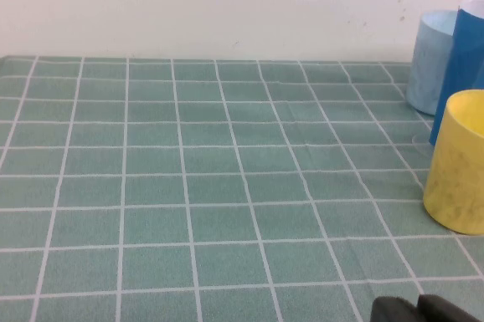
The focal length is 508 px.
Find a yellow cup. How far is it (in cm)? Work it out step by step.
Position in the image: (457, 174)
Endpoints: (453, 94), (453, 230)
Size in pixels = 230 - 94 = 136 px
Actual size ≈ 10.5 cm
Distance from the camera = focal length × actual size / size in pixels = 508 × 10.5 / 136 = 39.2 cm
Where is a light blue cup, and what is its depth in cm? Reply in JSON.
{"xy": [429, 64], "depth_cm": 51.4}
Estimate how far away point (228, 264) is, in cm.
35.4
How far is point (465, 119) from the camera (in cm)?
40.4
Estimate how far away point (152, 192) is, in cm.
41.3
